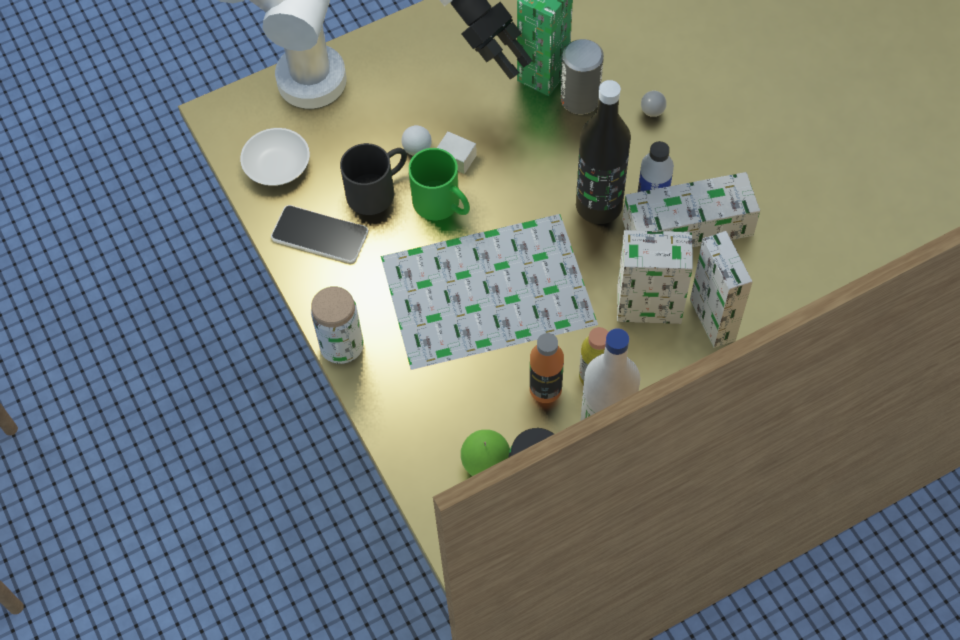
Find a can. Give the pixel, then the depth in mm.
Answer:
[581, 76], 2325 mm

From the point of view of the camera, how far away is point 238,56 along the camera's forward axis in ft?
11.16

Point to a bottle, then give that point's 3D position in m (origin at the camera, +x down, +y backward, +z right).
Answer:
[546,369], at (0.071, -2.072, 0.095)

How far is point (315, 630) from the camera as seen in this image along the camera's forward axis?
8.987ft

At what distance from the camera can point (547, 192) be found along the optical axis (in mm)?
2346

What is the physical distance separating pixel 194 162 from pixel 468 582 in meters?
1.66

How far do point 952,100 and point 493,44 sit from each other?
2.559 ft

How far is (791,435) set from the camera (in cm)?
209.1

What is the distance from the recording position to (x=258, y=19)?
3454 mm

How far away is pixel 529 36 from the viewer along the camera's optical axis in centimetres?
233.3

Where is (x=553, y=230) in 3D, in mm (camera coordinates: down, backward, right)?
(-143, -2311, 117)

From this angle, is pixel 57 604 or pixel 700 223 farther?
pixel 57 604

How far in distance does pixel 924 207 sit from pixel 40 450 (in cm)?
177.0

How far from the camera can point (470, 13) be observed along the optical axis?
2.28 m

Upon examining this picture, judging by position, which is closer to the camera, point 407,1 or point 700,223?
point 700,223

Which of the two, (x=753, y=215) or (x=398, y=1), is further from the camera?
(x=398, y=1)

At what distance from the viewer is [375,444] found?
214.0 centimetres

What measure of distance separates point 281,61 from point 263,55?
0.99 meters

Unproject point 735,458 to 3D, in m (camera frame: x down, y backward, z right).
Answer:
(0.195, -2.042, 0.360)
